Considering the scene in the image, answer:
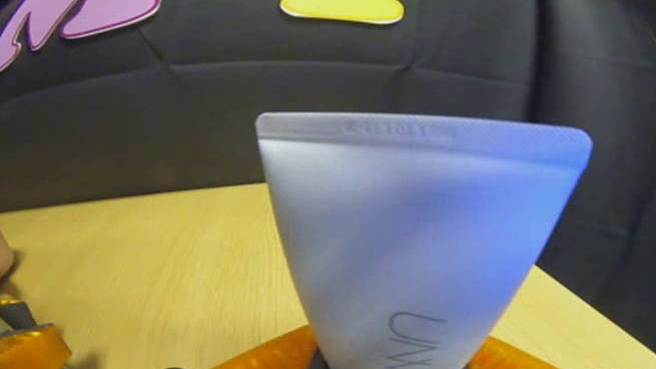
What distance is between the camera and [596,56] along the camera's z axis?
1.096 feet

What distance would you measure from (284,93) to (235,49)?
0.106m

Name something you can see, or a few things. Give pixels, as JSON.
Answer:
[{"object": "white tube", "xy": [412, 258]}]

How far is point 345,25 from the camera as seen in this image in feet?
1.183

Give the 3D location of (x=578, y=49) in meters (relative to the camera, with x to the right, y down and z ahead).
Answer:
(0.447, -0.330, 0.359)

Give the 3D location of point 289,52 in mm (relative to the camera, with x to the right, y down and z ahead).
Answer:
(-59, -201, 365)

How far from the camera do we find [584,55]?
35.4 cm

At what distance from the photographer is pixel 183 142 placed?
38.9cm

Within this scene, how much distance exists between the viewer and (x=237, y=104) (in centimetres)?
38.5

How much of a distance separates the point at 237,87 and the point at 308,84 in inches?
3.88

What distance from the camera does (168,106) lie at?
1.152ft

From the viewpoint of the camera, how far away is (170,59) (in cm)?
31.4

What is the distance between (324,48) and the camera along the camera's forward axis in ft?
1.230
